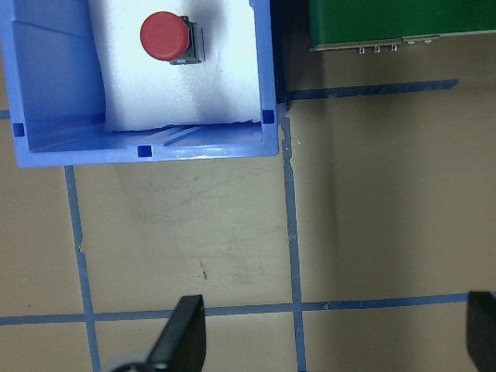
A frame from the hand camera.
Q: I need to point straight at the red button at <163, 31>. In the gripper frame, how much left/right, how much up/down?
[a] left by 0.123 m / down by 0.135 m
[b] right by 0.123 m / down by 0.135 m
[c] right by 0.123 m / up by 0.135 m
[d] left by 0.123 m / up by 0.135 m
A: [d] left by 0.123 m / up by 0.135 m
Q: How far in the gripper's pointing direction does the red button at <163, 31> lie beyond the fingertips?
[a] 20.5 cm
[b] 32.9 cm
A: [a] 20.5 cm
